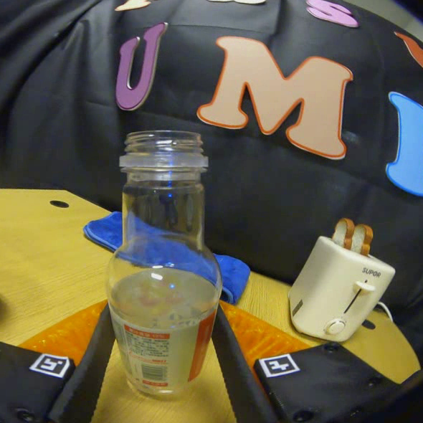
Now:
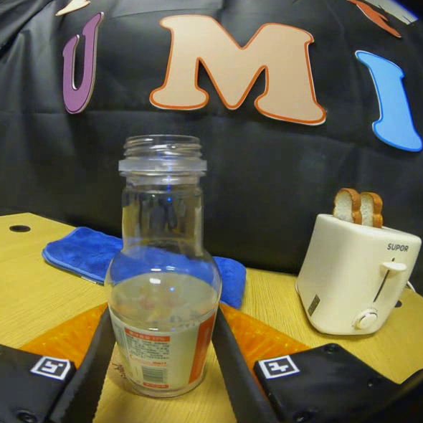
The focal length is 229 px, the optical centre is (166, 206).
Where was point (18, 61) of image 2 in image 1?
[76, 49]
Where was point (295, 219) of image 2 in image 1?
[303, 238]
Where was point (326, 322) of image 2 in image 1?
[304, 324]
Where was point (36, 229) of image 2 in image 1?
[73, 206]
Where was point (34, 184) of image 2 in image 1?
[77, 168]
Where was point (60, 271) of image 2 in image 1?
[99, 246]
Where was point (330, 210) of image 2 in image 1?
[330, 234]
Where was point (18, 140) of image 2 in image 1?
[68, 125]
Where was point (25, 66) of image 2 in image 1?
[81, 55]
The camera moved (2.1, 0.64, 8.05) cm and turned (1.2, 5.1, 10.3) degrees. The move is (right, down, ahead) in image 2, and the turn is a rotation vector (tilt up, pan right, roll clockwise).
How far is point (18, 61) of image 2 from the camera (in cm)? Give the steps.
Match in image 1: (76, 49)
Lens distortion: too large to triangulate
Estimated depth ~ 59.2 cm
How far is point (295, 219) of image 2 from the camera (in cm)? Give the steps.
Match in image 1: (303, 238)
Lens distortion: too large to triangulate
Estimated depth ~ 39.6 cm
